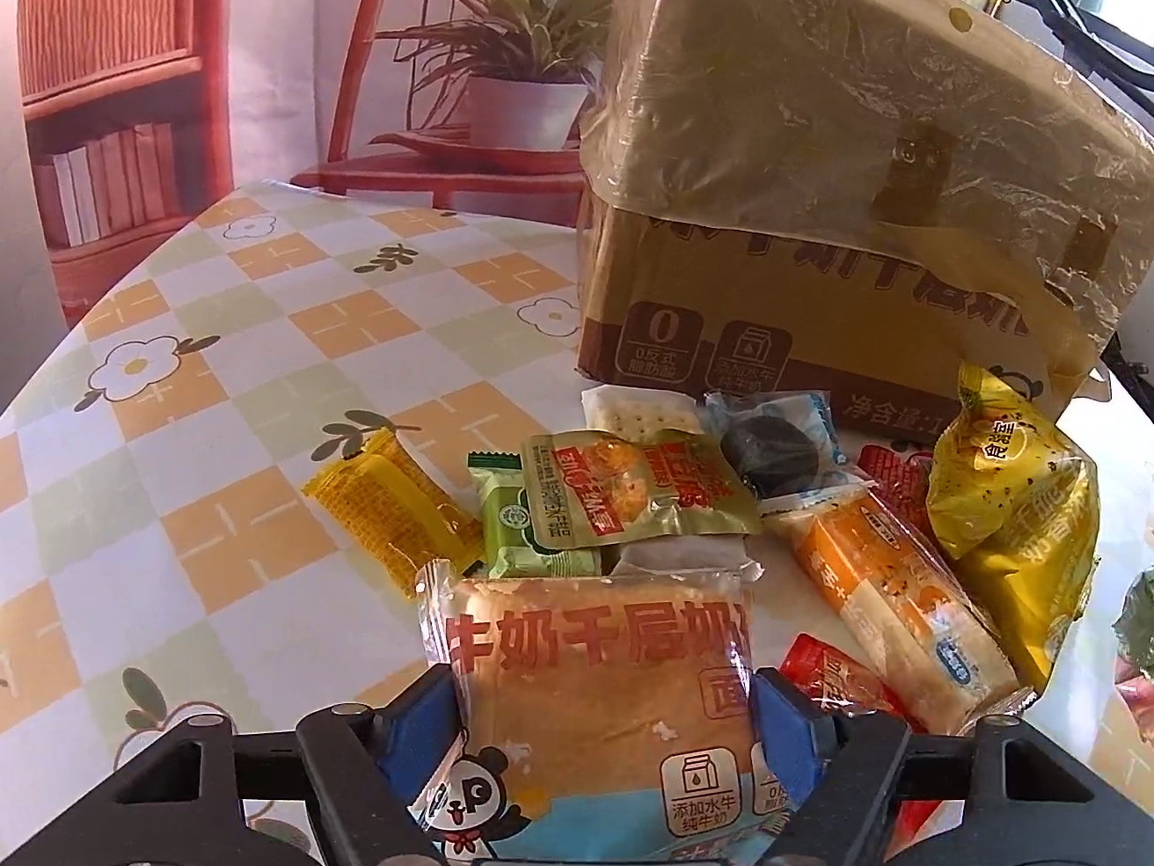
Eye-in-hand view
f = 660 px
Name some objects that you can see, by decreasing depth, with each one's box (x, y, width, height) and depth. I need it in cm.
red snack packet: [857, 444, 79, 100]; 30.3 cm
brown cardboard box: [578, 199, 489, 243]; 28.6 cm
clear blue snack packet: [705, 392, 153, 108]; 28.1 cm
gold snack packet: [521, 429, 239, 121]; 24.3 cm
yellow snack packet: [303, 429, 180, 169]; 22.9 cm
yellow snack packet: [927, 364, 172, 327]; 22.7 cm
green snack packet: [468, 452, 135, 126]; 22.3 cm
orange snack package: [763, 486, 270, 248]; 20.9 cm

